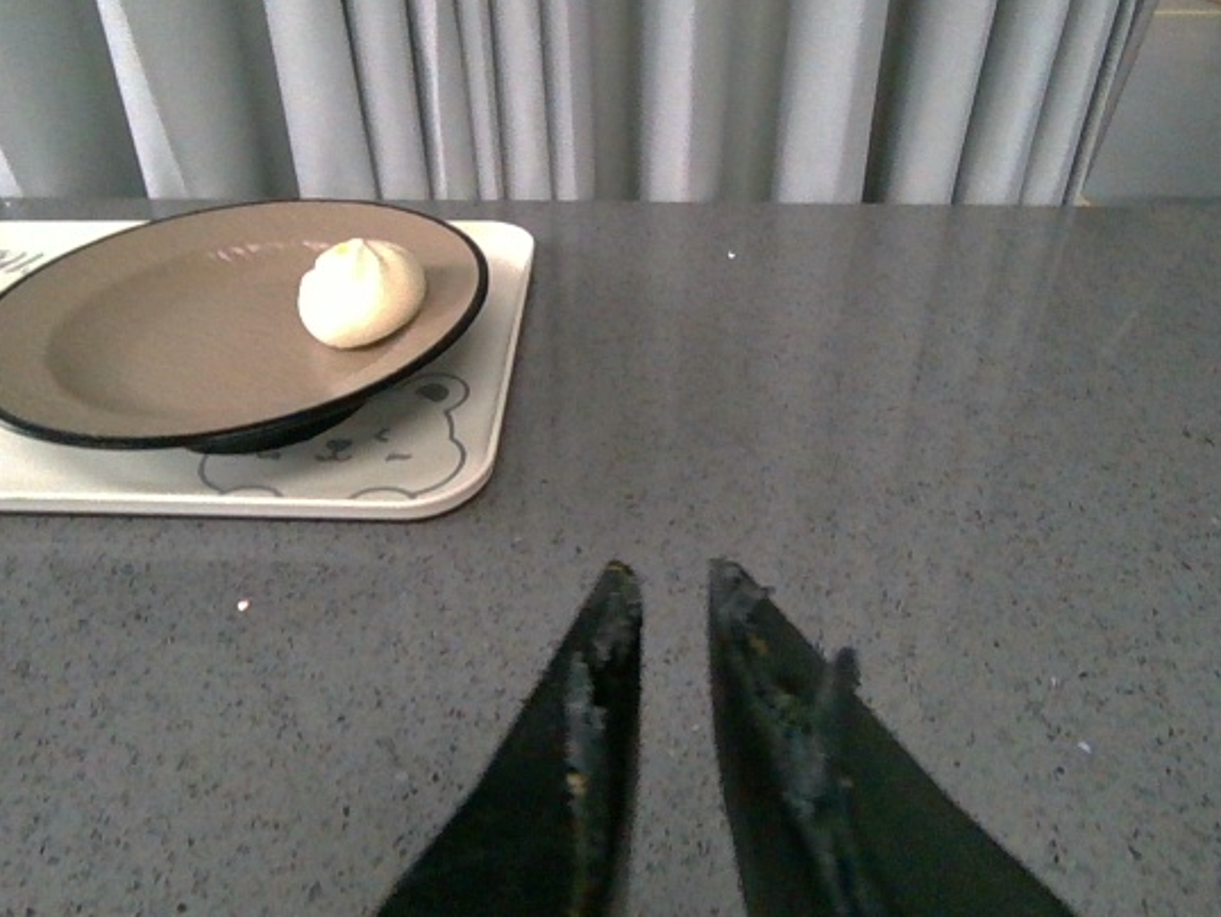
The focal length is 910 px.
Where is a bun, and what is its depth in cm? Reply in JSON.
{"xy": [364, 293], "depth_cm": 40.7}
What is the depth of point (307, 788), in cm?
26.2
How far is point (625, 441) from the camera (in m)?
0.405
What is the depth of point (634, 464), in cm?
39.2
